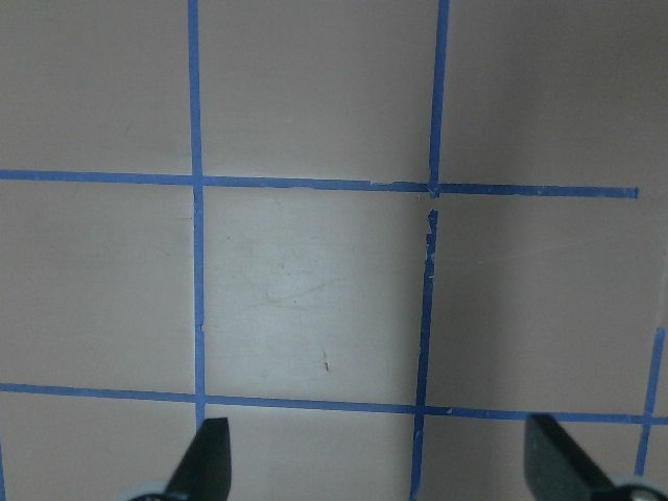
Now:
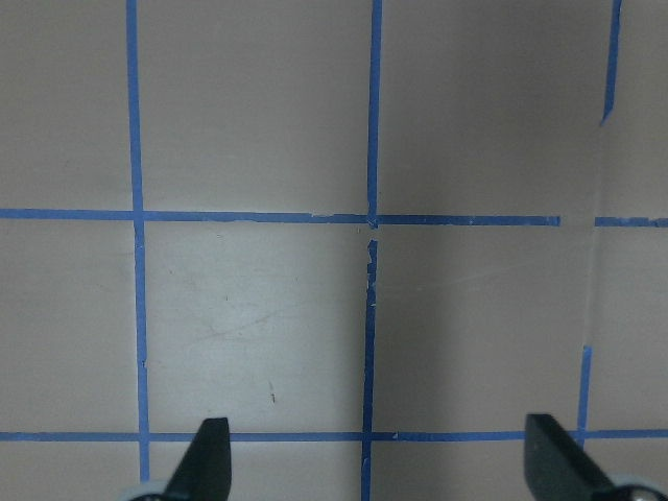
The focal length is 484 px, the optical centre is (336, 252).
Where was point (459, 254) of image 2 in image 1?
[525, 226]
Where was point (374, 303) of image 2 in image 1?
[432, 275]
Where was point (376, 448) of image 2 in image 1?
[428, 422]
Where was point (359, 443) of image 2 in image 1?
[411, 416]
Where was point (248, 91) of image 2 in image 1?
[309, 52]
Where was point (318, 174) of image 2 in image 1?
[379, 140]
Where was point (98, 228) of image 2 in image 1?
[158, 192]
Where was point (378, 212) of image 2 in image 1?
[439, 180]
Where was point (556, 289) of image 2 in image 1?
[629, 266]
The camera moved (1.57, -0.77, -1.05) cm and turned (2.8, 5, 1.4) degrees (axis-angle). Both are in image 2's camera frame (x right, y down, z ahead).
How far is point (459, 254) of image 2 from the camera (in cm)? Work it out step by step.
Same point in image 1: (525, 226)
Lens distortion: small
With the camera's turn undone = (525, 226) rotated by (-2.8, -5, -1.4) degrees = (477, 246)
Shift in x = 477 - 459 = 18 px
Pixels from centre = 477 - 336 = 141 px
Depth = (focal length * move right - pixels from centre * move ahead) / shift = (484 * 1.57 - 141 * (-1.05)) / 18 = (759.88 - (-148.05)) / 18 = 907.93 / 18 = 50.4 cm
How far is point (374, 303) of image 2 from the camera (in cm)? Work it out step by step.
Same point in image 1: (432, 275)
Lens distortion: small
With the camera's turn undone = (432, 275) rotated by (-2.8, -5, -1.4) degrees = (390, 297)
Shift in x = 390 - 374 = 16 px
Pixels from centre = 390 - 336 = 54 px
Depth = (focal length * move right - pixels from centre * move ahead) / shift = (484 * 1.57 - 54 * (-1.05)) / 16 = (759.88 - (-56.7)) / 16 = 816.58 / 16 = 51.0 cm
